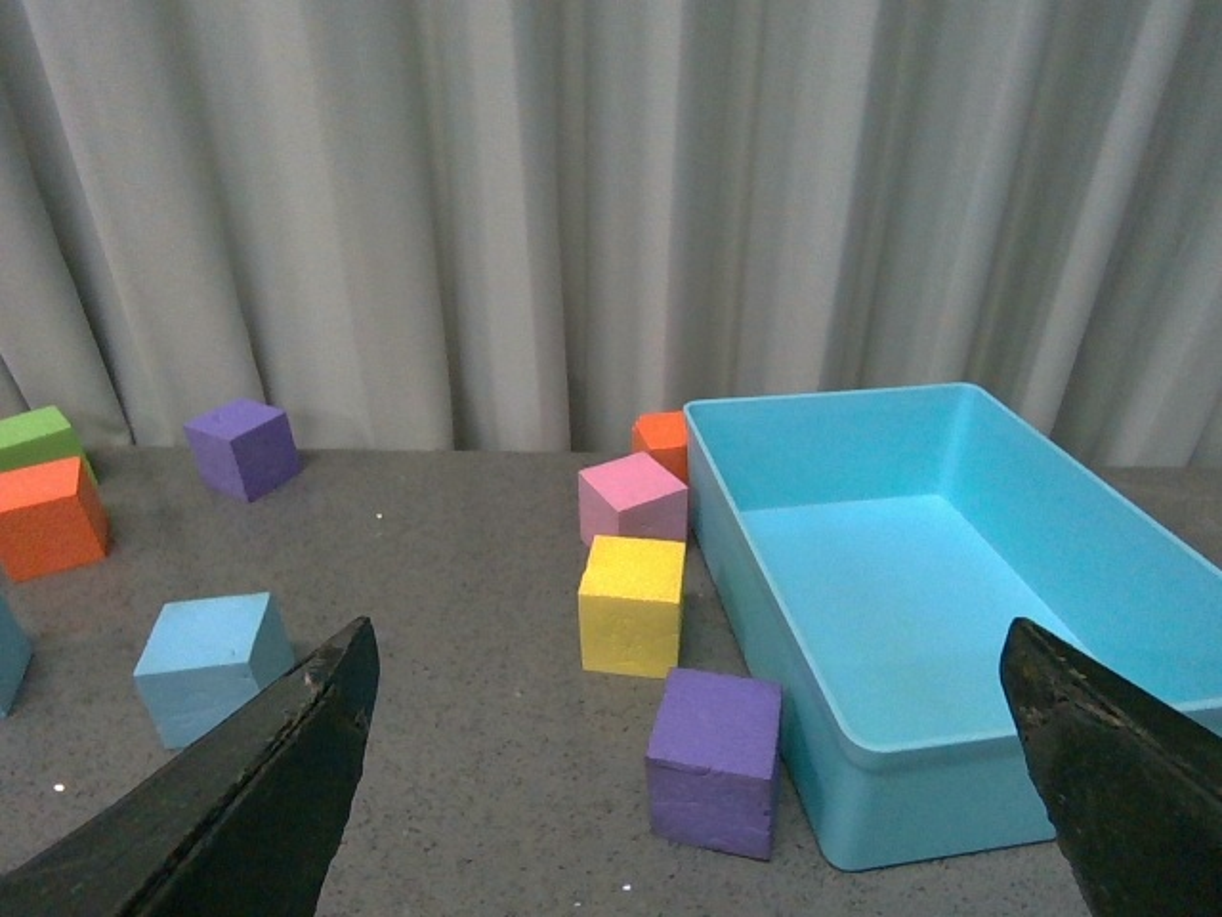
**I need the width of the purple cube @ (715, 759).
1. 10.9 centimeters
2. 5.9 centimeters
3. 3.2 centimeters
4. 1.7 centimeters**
2.

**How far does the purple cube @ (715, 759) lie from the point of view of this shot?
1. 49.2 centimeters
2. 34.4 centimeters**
2.

